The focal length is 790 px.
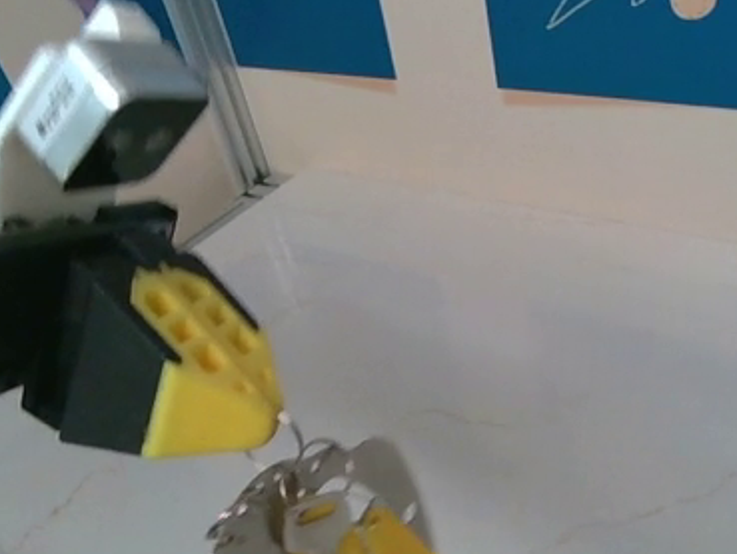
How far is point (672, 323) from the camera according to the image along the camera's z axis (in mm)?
616

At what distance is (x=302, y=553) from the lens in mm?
267

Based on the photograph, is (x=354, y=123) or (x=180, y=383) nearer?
(x=180, y=383)

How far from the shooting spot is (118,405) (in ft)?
0.81

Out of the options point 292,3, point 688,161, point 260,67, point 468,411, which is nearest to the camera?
point 468,411

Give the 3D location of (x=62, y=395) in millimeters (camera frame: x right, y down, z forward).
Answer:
(-100, 39, 262)

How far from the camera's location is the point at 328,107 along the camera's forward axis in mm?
929

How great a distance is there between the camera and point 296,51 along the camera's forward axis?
2.993 feet

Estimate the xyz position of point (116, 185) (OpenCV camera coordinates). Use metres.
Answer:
(-0.080, -0.029, 0.260)

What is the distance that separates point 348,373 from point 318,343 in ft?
0.19

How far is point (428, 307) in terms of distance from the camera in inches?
28.06

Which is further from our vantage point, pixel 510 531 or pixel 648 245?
pixel 648 245

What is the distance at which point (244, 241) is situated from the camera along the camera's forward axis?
895 mm

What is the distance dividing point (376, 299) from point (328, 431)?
16.9 cm

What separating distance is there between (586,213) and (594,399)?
0.26m

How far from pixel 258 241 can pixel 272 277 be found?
0.09m

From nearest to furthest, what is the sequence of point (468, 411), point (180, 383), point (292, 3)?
point (180, 383)
point (468, 411)
point (292, 3)

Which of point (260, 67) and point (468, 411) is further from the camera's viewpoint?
point (260, 67)

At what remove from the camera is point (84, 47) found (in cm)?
22.9

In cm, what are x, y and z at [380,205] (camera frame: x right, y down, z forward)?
(1.5, -7.9, 88.8)

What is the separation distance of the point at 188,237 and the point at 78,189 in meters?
0.79

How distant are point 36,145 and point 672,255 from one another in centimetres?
58.1

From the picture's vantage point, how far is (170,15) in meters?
0.95
